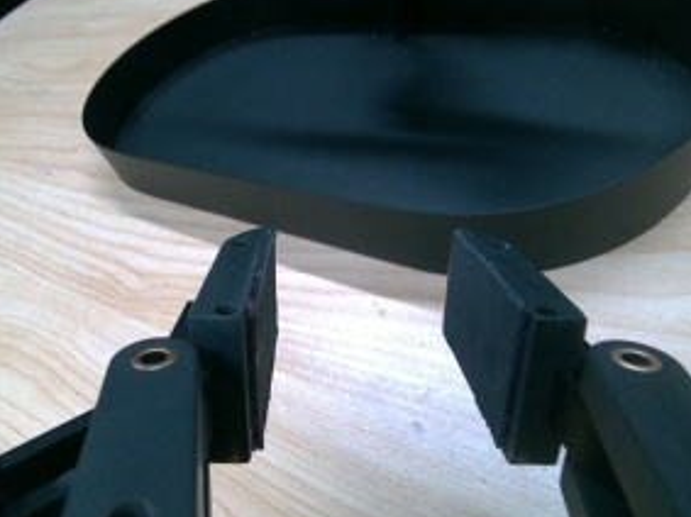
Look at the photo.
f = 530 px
1. I'd like the distance from the camera to point (323, 169). A rough figure will do.
roughly 0.23 m
2. Of point (448, 408) and point (645, 37), which has the smaller depth?
point (448, 408)
3. Estimate the depth separation of the tray seen at (584, 223) relative to point (553, 352). A rough figure will do.
roughly 0.08 m
